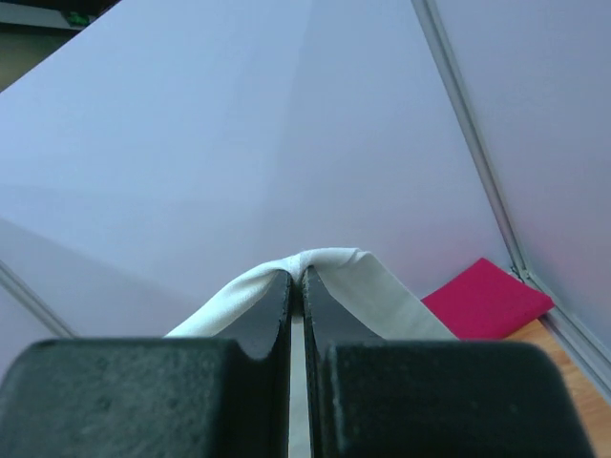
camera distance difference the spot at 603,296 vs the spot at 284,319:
489mm
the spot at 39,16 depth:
2438mm
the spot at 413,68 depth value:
732mm
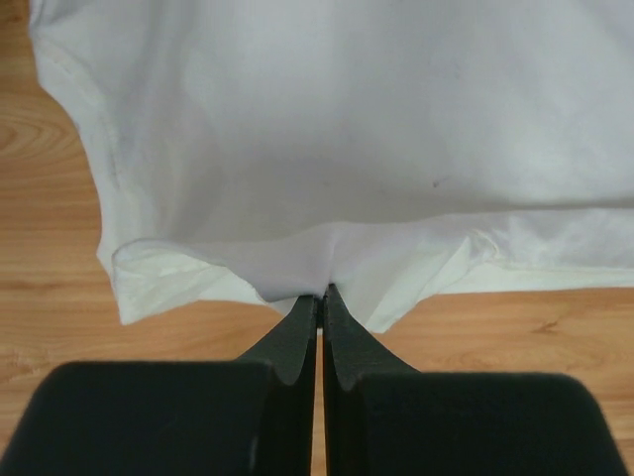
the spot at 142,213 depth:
296mm
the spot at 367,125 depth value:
274mm
